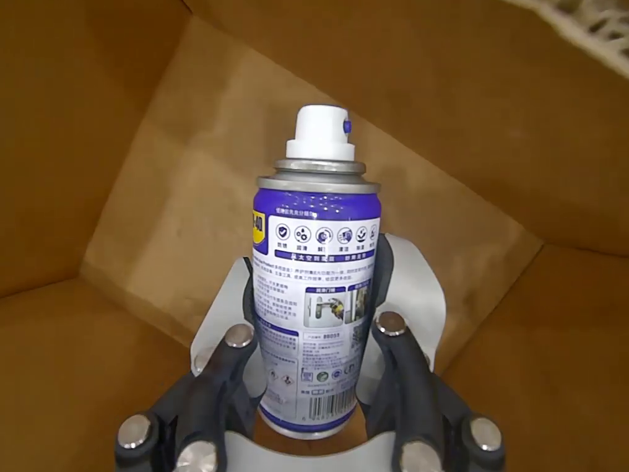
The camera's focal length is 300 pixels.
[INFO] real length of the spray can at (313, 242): 12.0 cm
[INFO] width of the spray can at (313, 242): 4.3 cm
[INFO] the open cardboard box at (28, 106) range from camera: 14.1 cm
